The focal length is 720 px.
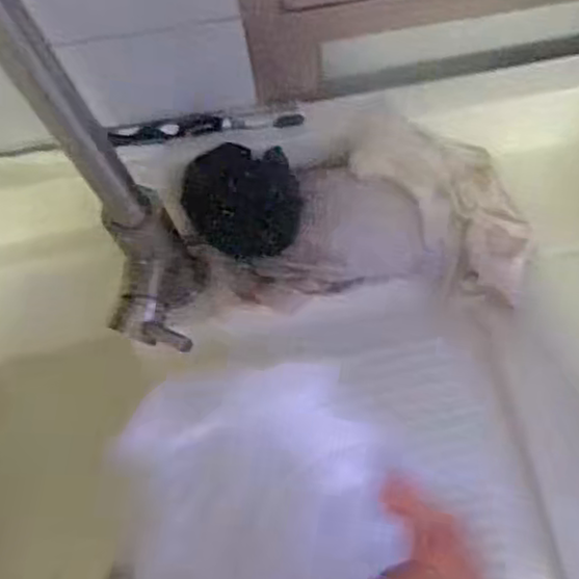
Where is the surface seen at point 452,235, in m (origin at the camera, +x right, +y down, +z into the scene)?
(0.136, -0.045, 0.589)

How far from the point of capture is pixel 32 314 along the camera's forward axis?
0.76 m

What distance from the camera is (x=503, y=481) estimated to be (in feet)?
1.79

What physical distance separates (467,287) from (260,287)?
6.83 inches

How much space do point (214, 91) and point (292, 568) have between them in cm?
45.3

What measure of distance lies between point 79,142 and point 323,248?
222 mm

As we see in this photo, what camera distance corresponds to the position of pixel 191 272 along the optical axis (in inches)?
24.48

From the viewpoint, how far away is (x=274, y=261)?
61.1cm

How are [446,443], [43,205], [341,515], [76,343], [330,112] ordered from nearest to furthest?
[341,515] → [446,443] → [330,112] → [43,205] → [76,343]

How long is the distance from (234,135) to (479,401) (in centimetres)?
30.6

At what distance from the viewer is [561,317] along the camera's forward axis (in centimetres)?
57.8

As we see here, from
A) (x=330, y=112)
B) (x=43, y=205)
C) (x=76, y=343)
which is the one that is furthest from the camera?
(x=76, y=343)

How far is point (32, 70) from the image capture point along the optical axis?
0.40 m

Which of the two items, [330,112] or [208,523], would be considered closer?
[208,523]

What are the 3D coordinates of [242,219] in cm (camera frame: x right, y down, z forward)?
(-3.9, -5.9, 61.6)

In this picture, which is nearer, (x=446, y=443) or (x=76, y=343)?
(x=446, y=443)

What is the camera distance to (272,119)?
63.0cm

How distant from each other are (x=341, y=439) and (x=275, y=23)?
34.2 centimetres

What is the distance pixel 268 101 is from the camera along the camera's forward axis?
634 millimetres

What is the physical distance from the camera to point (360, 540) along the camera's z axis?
35.4 cm

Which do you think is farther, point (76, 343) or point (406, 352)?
point (76, 343)

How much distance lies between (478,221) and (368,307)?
0.12 m

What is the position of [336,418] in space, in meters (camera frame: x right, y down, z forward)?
(0.024, 0.066, 0.363)
